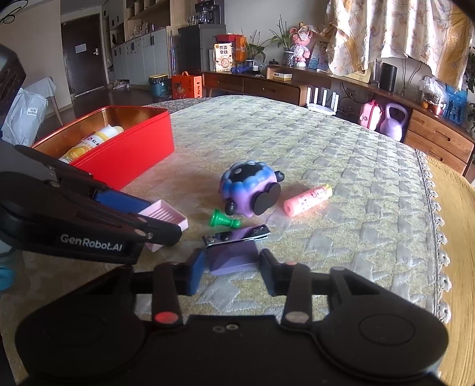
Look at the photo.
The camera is 6 inches above the table.
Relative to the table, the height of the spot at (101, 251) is 3 inches.
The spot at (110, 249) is 3 inches above the table.
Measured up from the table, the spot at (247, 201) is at 1 inch.
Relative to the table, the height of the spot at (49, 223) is 4 inches.
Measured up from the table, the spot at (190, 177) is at 0 inches.
